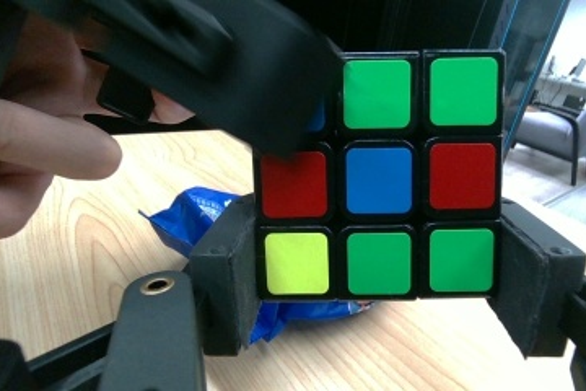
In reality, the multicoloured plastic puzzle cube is 5.7 centimeters wide.
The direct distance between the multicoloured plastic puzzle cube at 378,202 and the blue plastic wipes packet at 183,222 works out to 16.9 centimeters.
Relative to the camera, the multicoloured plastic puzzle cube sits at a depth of 8.2 centimeters.
